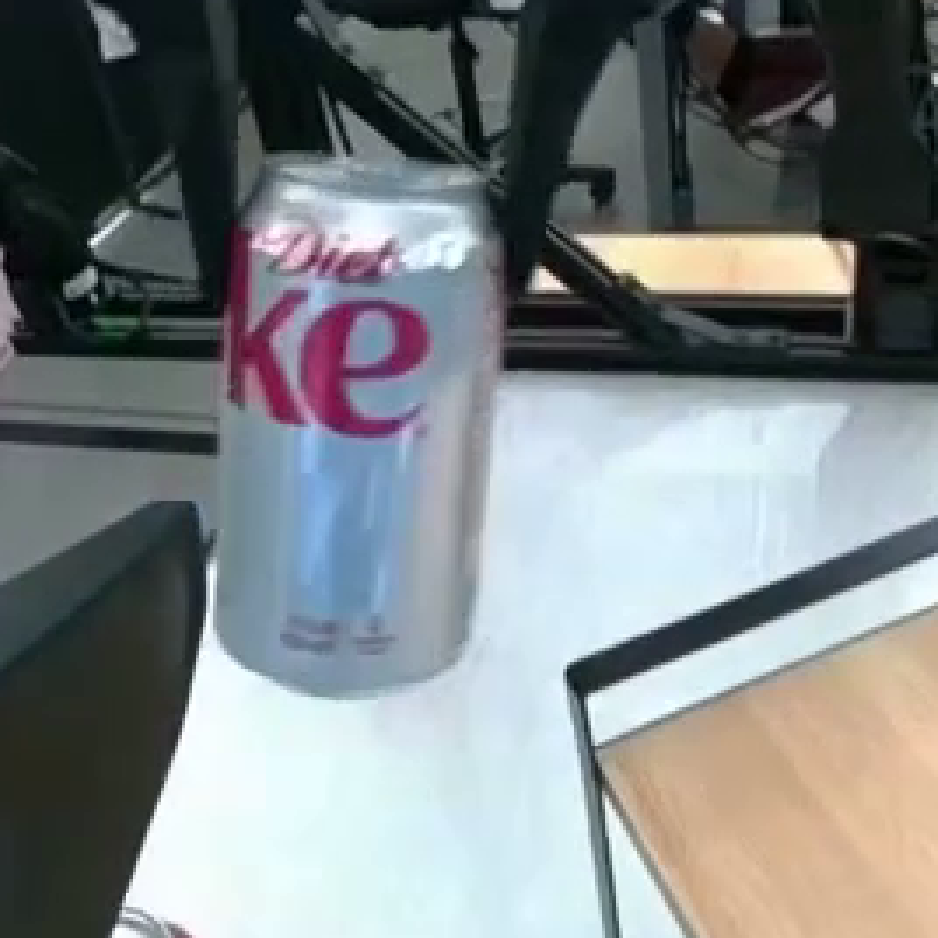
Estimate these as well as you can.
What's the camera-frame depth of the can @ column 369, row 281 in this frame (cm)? 23.8 centimetres.
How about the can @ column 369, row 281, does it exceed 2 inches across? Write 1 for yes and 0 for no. 1
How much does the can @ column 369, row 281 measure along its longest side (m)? 0.126 metres.
